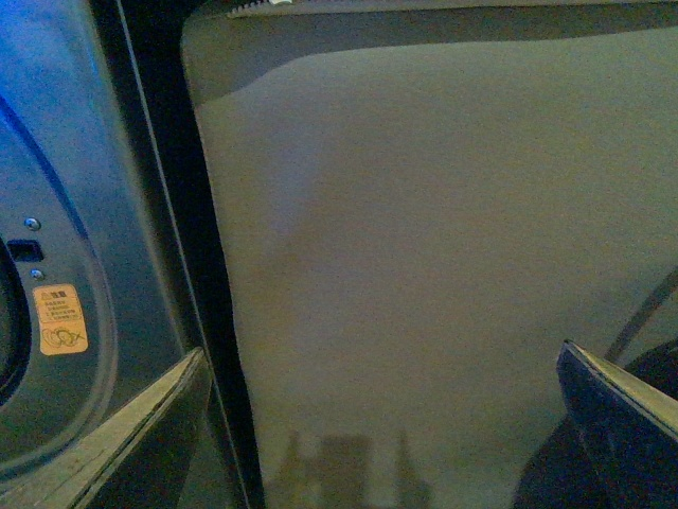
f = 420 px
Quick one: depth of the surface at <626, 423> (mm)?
roughly 79 mm
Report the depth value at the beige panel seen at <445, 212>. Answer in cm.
roughly 25.2 cm
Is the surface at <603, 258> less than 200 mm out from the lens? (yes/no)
no
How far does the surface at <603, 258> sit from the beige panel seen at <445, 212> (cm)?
roughly 10.8 cm
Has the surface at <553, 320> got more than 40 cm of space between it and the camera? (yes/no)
no
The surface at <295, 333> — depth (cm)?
roughly 29.8 cm
